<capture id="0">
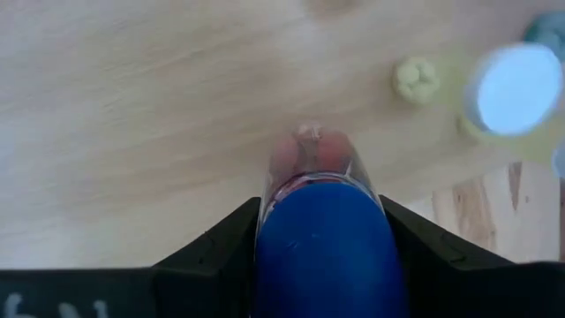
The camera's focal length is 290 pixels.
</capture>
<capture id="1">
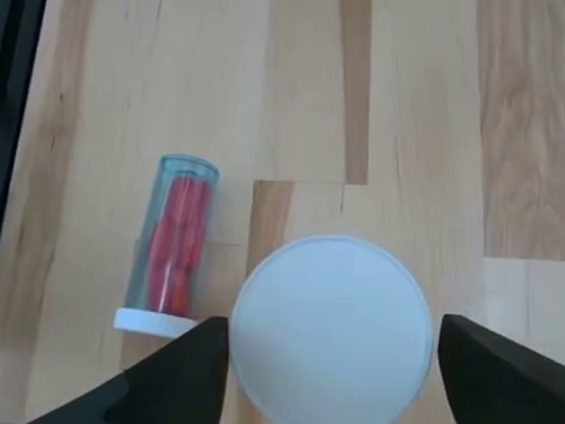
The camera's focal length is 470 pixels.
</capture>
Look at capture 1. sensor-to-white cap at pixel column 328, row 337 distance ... 0.100 meters
